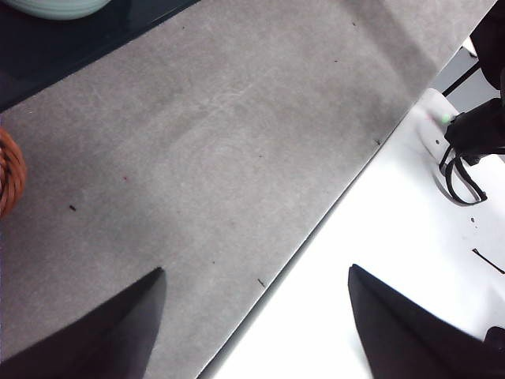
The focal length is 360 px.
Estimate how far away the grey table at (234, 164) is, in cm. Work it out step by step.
Physical span ≈ 23.8 cm
Opposite edges: (101, 58), (313, 227)
Span in pixels = √((313 - 101)² + (227 - 58)²) = 271 px
Distance from the camera = focal length · physical span / span in pixels = 360 · 23.8 / 271 = 31.6 cm
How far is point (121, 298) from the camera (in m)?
0.098
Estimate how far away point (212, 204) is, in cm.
30.5
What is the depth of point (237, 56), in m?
0.363
